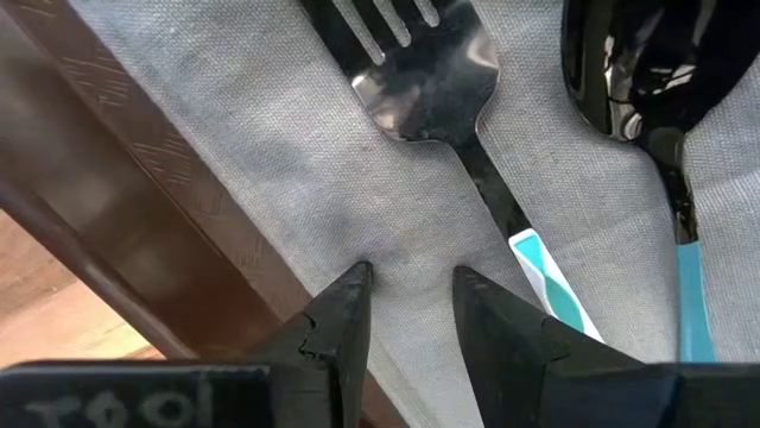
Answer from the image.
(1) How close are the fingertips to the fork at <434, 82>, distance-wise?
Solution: roughly 5.5 cm
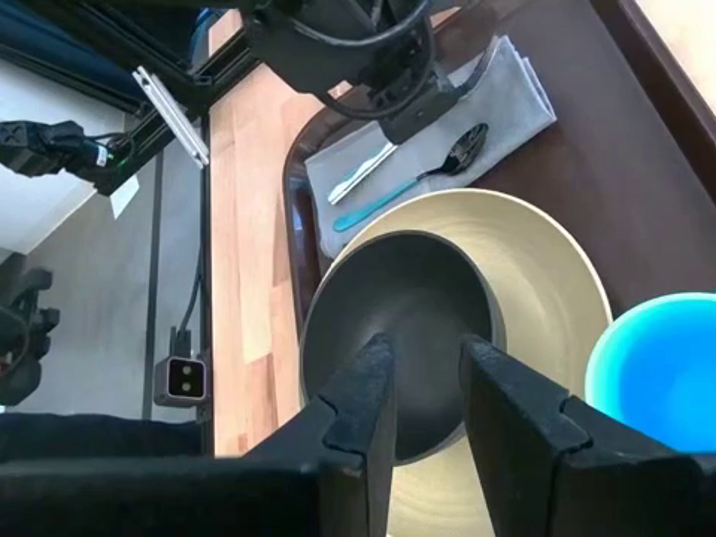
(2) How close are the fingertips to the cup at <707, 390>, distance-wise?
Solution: roughly 21.7 cm
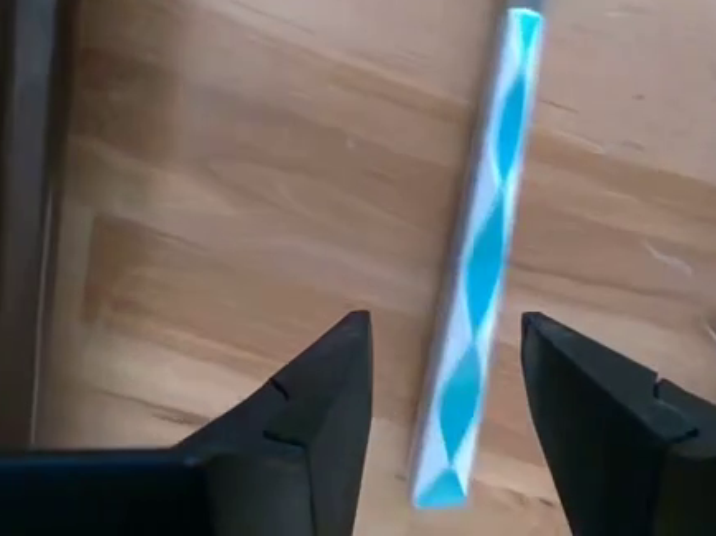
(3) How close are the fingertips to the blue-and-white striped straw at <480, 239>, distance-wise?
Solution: roughly 2.8 cm
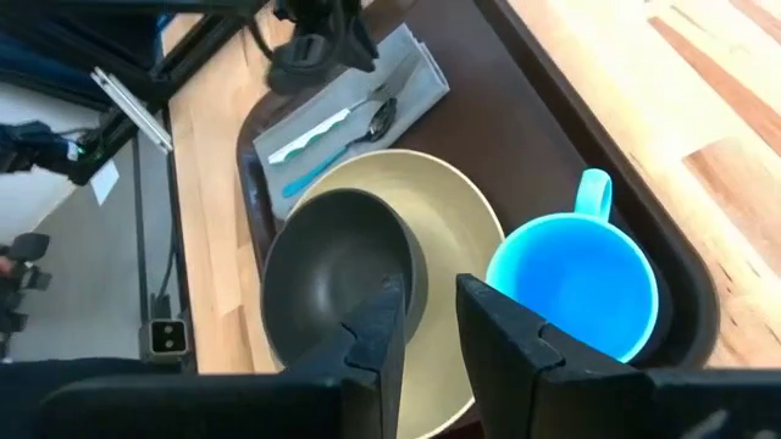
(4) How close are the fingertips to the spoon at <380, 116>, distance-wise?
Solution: roughly 33.6 cm
